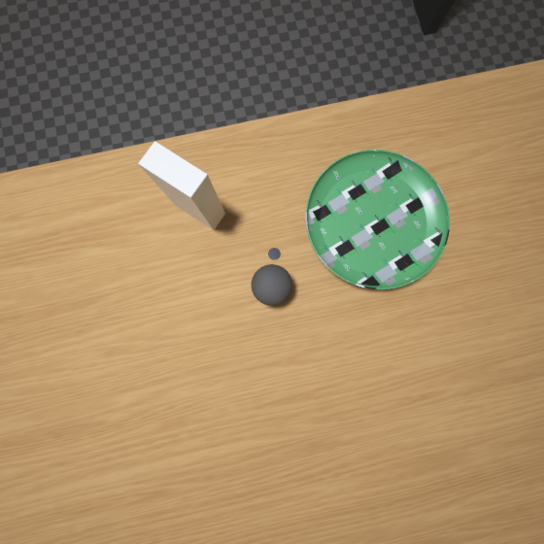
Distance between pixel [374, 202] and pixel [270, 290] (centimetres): 25.2
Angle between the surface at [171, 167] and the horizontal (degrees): 0
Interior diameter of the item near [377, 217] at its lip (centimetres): 23.9
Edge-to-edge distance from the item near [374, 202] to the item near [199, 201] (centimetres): 13.9
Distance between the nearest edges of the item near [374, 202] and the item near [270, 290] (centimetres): 5.8
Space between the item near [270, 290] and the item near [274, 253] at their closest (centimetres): 2.3
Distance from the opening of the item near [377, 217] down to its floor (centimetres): 2.2
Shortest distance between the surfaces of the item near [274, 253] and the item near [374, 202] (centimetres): 5.5
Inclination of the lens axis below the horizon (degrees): 83
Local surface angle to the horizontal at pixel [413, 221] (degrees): 0
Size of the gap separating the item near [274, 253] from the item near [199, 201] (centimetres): 10.1
